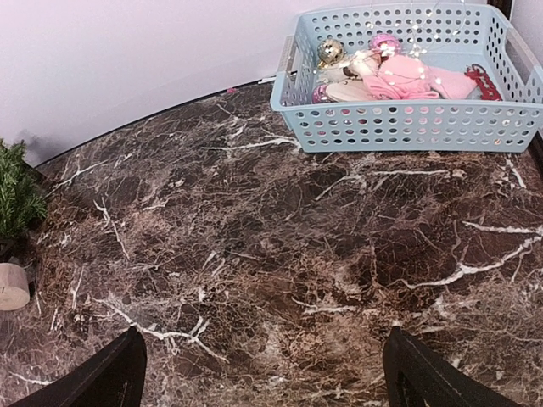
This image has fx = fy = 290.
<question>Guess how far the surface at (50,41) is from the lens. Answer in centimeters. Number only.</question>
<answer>36.9</answer>
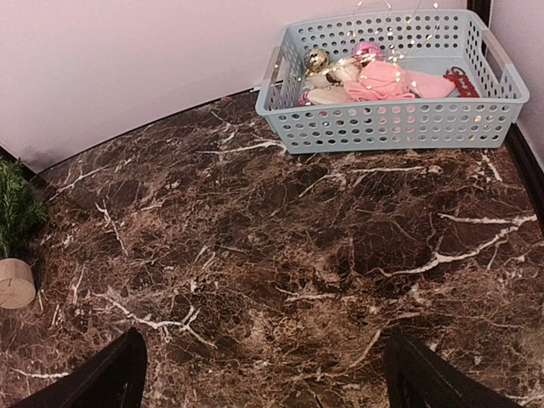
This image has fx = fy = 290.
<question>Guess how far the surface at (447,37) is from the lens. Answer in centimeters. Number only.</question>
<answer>32.7</answer>
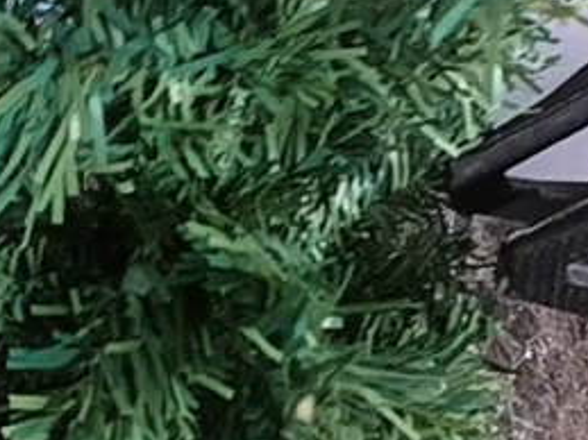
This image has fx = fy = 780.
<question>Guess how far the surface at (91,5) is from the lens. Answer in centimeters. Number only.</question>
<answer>12.1</answer>
